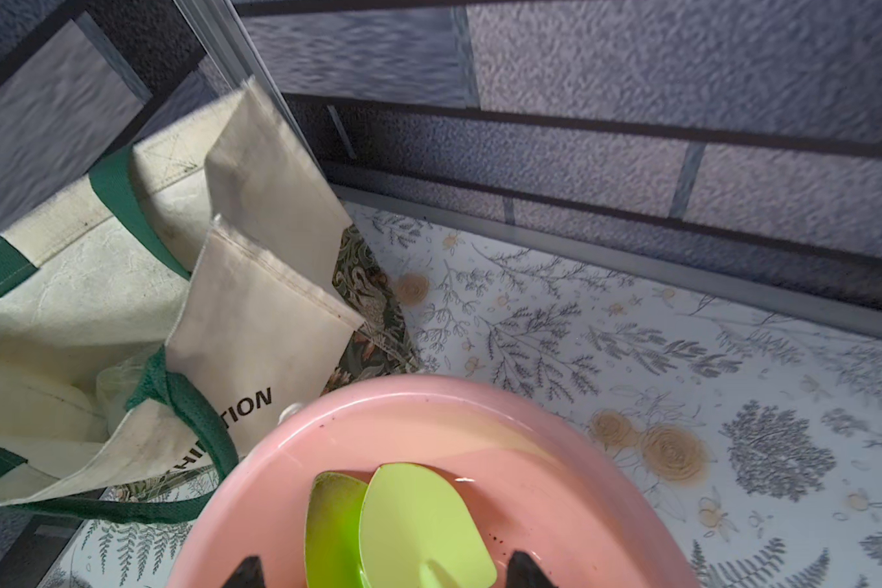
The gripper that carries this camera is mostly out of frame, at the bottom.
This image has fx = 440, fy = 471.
Q1. The pink bucket at (424, 395) — how far ahead of the fingertips along the approach axis? Give it in mm. A rough figure will do. Spell it out.
A1. ninety-five millimetres

Q2. The pink bucket at (424, 395) — left of the gripper or not? True or false?
A2. false

